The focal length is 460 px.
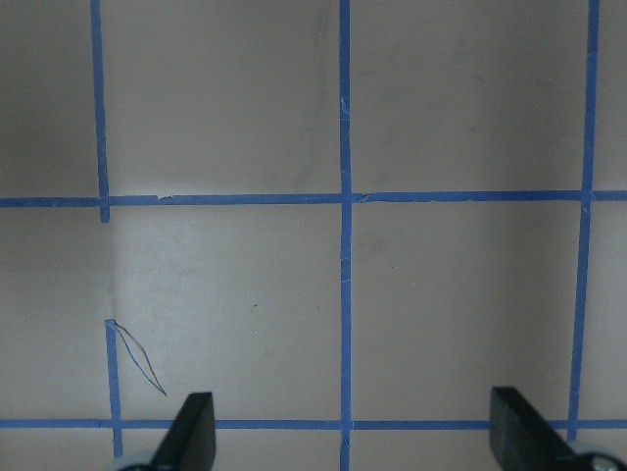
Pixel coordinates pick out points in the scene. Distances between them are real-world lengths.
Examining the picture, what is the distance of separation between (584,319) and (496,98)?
24.1cm

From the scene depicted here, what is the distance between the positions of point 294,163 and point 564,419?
15.26 inches

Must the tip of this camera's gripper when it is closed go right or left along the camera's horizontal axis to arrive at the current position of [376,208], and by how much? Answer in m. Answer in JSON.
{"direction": "right", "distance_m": 0.050}

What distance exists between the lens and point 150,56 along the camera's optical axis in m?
0.446

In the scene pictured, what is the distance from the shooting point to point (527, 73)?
440mm

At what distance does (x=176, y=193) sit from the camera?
460 mm

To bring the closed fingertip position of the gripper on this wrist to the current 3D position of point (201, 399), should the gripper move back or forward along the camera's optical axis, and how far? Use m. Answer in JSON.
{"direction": "back", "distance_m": 0.021}

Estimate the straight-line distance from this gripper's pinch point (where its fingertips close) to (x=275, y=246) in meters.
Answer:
0.311

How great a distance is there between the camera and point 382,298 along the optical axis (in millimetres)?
467

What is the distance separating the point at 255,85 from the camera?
447 millimetres

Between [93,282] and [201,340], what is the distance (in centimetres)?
12.7

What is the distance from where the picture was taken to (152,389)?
0.483 meters

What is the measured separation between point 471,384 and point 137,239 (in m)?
0.376

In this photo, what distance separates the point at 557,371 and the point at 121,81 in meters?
0.530

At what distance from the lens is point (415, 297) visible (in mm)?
466

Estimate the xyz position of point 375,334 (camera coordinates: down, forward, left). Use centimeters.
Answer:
(10.2, 47.1, -6.2)

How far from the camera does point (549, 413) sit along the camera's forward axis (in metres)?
0.475

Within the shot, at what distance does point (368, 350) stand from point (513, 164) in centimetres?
23.7

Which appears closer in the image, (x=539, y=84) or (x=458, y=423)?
(x=539, y=84)

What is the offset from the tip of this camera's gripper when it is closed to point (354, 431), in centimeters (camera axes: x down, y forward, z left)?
(14.9, 32.2, -2.9)

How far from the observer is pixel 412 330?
1.541 ft

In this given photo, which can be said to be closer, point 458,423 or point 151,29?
point 151,29

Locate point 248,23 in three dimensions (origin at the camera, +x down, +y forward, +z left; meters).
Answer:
(-0.205, 0.441, 0.065)

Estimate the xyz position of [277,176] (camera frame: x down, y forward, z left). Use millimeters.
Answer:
(-59, 456, 38)
